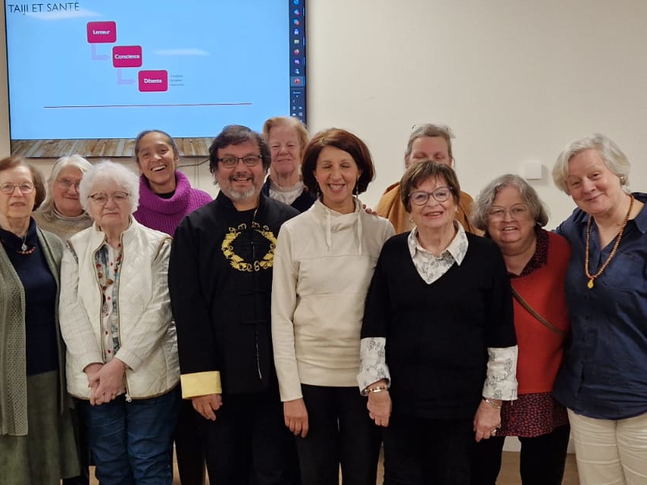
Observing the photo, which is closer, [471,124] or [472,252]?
[472,252]

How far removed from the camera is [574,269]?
8.32ft

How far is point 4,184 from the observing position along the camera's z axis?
274cm

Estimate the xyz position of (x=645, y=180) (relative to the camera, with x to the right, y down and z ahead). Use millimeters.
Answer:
(1650, -321, 4475)

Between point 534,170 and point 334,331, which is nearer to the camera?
point 334,331

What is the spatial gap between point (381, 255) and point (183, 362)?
2.39ft

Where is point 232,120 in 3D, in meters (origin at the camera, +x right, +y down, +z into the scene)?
(-0.50, -0.67, 4.59)

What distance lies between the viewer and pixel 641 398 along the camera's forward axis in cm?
240

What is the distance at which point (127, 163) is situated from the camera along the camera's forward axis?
4.68 metres

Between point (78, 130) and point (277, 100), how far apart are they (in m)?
1.13

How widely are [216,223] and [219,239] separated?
0.17 feet

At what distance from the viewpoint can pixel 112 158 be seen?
15.4 ft

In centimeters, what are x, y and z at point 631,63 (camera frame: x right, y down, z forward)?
(156, -91, 443)

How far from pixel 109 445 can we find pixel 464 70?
2741 mm

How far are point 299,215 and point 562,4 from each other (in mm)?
2491

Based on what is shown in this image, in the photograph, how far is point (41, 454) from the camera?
2.84 m

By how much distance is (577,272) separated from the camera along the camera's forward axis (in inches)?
99.1

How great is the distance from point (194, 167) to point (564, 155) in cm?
256

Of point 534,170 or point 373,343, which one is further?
point 534,170

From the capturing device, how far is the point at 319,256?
2581 mm

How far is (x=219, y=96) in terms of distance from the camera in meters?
4.56
